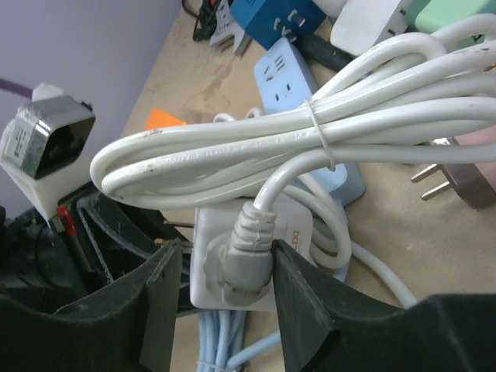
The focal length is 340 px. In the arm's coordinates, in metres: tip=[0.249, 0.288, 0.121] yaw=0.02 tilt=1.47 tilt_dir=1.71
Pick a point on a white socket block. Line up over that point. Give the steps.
White socket block: at (216, 216)
Where the gripper would land: (226, 250)
Offset right in the picture: about 0.005 m, ignoring height (the point only appears left of the landing spot because of the viewpoint)
Offset up in the picture: about 0.011 m
Picture right, in the arm's axes = (cos(yaw), sin(yaw)) = (cos(0.02), sin(0.02)) = (1.000, 0.020)
Picture up, in the arm's axes = (-sin(yaw), cos(yaw)) = (-0.020, 1.000)
Move = offset right * picture right + offset up * picture up = 0.005 * (1.000, 0.020) + 0.011 * (-0.020, 1.000) = (0.005, 0.011) m
Goal = tip + move = (0.249, 0.288) + (0.005, 0.011) = (0.254, 0.299) m
Distance to move = sqrt(0.005^2 + 0.011^2) = 0.012 m
Lined up to begin with (within 0.02 m)? 0.012 < 0.02, so yes
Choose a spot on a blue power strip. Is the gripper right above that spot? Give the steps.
Blue power strip: at (287, 85)
Where the gripper would land: (226, 250)
Offset right in the picture: about -0.001 m
Offset up in the picture: about 0.167 m
Picture right, in the arm's axes = (cos(yaw), sin(yaw)) = (cos(0.02), sin(0.02)) = (1.000, 0.020)
Picture up, in the arm's axes = (-sin(yaw), cos(yaw)) = (-0.020, 1.000)
Move = offset right * picture right + offset up * picture up = -0.001 * (1.000, 0.020) + 0.167 * (-0.020, 1.000) = (-0.004, 0.167) m
Goal = tip + move = (0.249, 0.288) + (-0.004, 0.167) = (0.245, 0.455) m
Distance to move = sqrt((-0.004)^2 + 0.167^2) = 0.167 m
Lined up (within 0.02 m)? 0.167 >= 0.02, so no
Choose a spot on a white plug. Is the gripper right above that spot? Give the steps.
White plug: at (371, 21)
Where the gripper would land: (226, 250)
Offset right in the picture: about 0.074 m
Offset up in the picture: about 0.169 m
Picture right, in the arm's axes = (cos(yaw), sin(yaw)) = (cos(0.02), sin(0.02)) = (1.000, 0.020)
Picture up, in the arm's axes = (-sin(yaw), cos(yaw)) = (-0.020, 1.000)
Move = offset right * picture right + offset up * picture up = 0.074 * (1.000, 0.020) + 0.169 * (-0.020, 1.000) = (0.071, 0.170) m
Goal = tip + move = (0.249, 0.288) + (0.071, 0.170) = (0.320, 0.458) m
Distance to move = sqrt(0.071^2 + 0.170^2) = 0.184 m
Lined up (within 0.02 m)? 0.184 >= 0.02, so no
